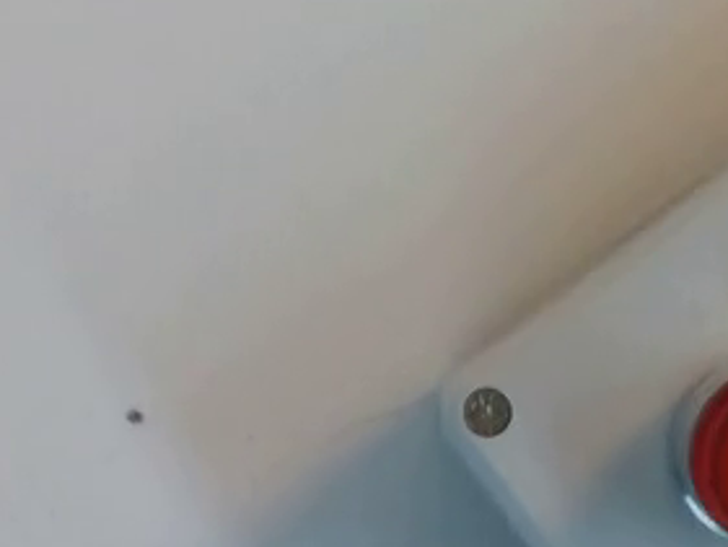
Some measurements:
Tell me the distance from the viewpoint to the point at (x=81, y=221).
Roughly 31.2cm.
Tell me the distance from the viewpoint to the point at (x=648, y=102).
Roughly 30.5cm.
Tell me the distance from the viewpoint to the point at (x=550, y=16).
Roughly 30.8cm.
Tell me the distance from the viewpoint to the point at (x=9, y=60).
Roughly 31.4cm.
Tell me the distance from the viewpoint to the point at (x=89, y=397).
Roughly 31.1cm.
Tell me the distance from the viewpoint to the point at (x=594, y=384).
Roughly 23.4cm.
